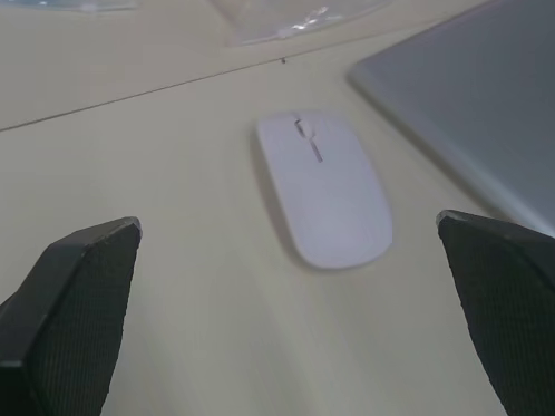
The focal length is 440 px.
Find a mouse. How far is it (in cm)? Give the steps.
Location: (324, 181)
Edge pixels: (280, 203), (374, 169)
Size in pixels = sqrt((374 - 280)^2 + (203 - 169)^2) = 100 px
Actual size: about 5.9 cm
Depth = focal length * actual size / size in pixels = 440 * 5.9 / 100 = 26.0 cm
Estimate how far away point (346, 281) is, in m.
0.222
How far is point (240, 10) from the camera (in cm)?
34.1
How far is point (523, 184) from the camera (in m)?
0.253
